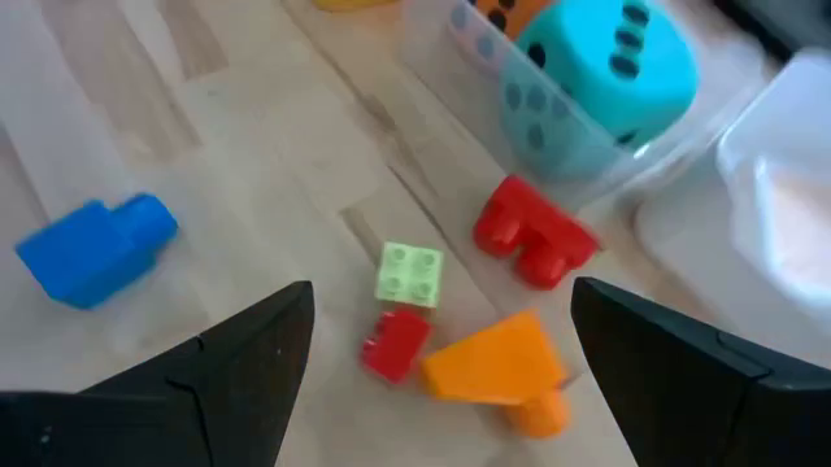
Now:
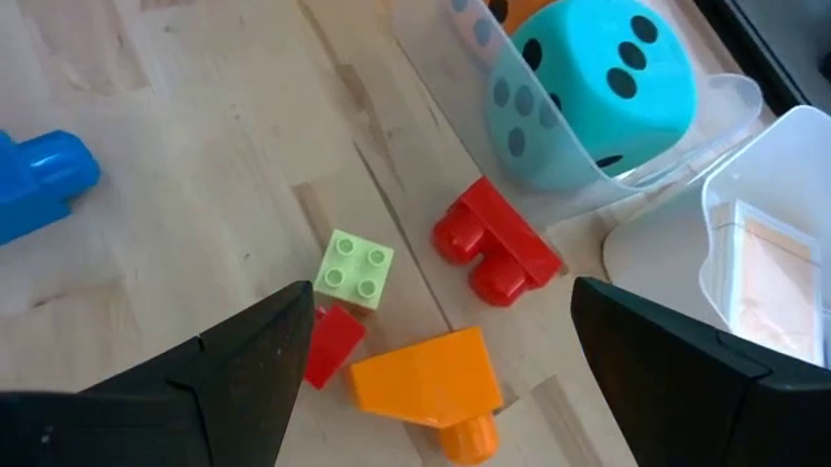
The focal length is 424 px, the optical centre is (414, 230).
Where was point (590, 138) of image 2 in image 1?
[604, 120]
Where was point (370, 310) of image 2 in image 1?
[430, 309]
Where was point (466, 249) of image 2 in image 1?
[506, 243]
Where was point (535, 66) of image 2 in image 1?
[541, 65]
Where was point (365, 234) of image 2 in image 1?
[413, 242]
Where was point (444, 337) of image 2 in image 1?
[499, 325]
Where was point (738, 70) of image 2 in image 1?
[736, 34]
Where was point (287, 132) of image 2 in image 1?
[327, 164]
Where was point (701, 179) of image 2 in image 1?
[716, 142]
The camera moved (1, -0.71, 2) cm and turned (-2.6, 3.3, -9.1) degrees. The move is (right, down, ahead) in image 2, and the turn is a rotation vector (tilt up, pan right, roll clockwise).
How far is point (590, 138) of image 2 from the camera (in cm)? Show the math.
Match in image 1: (604, 120)
Lens distortion: small
With the camera's turn undone = (604, 120) rotated by (2.6, -3.3, 9.1) degrees = (594, 132)
Shift in y = 132 - 138 = -6 px, too small to triangulate
Depth by eye ~ 20.2 cm
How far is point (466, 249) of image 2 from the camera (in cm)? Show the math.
Match in image 1: (506, 243)
Lens distortion: small
With the camera's turn undone = (506, 243) rotated by (2.6, -3.3, 9.1) degrees = (479, 236)
Shift in x = 479 - 466 = 13 px
Pixels from centre = 479 - 414 = 65 px
Depth = (focal length * move right - pixels from centre * move ahead) / shift = (424 * 1 - 65 * 2) / 13 = (424 - 130) / 13 = 294 / 13 = 22.6 cm
